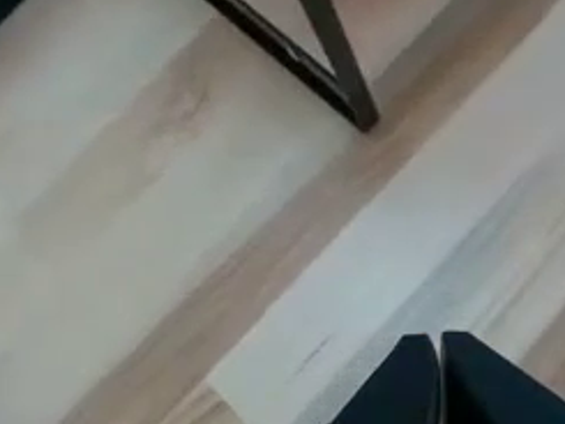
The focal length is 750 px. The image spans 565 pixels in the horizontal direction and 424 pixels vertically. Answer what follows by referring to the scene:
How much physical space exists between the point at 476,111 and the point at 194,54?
5.85 inches

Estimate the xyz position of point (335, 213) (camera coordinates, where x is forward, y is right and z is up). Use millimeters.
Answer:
(353, 26, -1)

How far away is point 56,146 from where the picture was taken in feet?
1.321

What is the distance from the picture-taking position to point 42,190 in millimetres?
397

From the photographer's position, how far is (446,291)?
328 mm

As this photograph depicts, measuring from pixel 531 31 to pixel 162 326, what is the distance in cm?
22.6

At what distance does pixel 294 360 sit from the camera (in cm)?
33.8

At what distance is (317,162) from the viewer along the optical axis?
36.2cm

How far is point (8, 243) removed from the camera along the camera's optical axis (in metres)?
0.393

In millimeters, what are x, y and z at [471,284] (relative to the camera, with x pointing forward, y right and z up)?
(326, 85, -33)

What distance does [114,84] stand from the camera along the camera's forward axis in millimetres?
404

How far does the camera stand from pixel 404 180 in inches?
13.71

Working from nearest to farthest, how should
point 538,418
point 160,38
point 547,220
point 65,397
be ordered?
point 538,418 → point 547,220 → point 65,397 → point 160,38

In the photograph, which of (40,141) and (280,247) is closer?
(280,247)

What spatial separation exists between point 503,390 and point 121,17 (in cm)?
37.2

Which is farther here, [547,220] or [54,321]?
[54,321]

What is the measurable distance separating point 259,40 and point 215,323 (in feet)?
0.476

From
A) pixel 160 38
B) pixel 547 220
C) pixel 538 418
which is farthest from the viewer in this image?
pixel 160 38

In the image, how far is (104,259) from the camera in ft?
1.237

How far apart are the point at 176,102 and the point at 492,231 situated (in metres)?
0.173

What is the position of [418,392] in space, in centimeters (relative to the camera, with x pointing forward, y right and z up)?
(8.2, 1.5, -2.0)

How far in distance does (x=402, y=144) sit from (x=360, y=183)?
27mm

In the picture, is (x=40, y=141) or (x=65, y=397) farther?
(x=40, y=141)
